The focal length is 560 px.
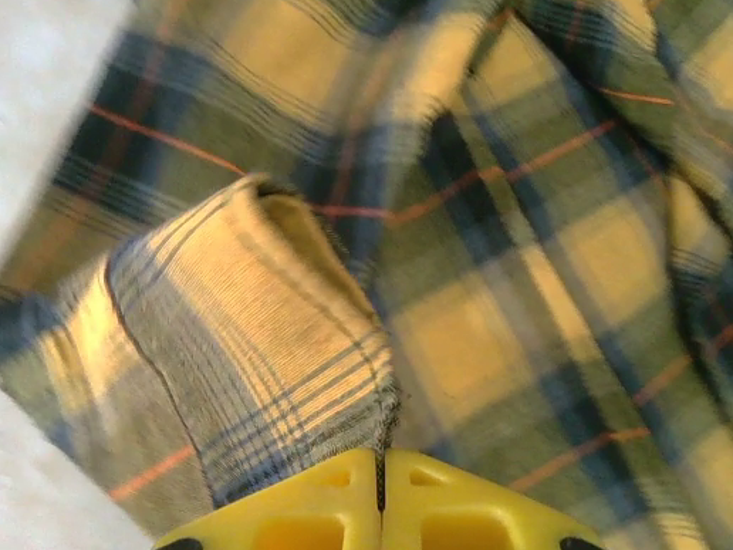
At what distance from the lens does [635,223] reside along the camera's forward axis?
1.000 feet

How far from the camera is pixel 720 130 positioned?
30.5 cm

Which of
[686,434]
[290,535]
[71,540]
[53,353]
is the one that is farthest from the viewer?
[686,434]

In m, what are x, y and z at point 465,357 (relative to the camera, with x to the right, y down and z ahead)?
(0.047, 0.039, 0.264)

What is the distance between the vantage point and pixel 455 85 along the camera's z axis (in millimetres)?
235

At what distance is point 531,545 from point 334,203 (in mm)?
196

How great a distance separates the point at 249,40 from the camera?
0.252 m

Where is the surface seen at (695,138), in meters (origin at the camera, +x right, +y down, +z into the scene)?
(0.179, -0.074, 0.299)

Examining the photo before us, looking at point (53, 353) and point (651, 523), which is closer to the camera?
point (53, 353)

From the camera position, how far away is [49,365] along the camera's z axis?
160 millimetres

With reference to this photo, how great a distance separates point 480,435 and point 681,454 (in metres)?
0.115

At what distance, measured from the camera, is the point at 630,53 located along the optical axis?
296 millimetres

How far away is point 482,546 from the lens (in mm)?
72

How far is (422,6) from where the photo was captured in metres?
0.267

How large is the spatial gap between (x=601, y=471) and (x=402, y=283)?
0.406ft

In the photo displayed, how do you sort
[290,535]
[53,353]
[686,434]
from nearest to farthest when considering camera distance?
[290,535]
[53,353]
[686,434]

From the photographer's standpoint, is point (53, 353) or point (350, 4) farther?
point (350, 4)

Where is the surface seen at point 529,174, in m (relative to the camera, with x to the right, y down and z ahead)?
(0.086, -0.053, 0.293)

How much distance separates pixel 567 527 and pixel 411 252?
208 mm

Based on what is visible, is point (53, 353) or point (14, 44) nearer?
point (53, 353)

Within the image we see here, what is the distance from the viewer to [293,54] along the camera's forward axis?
259 mm

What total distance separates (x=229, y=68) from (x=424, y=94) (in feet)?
0.290

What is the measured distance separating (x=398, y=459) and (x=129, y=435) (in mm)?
92
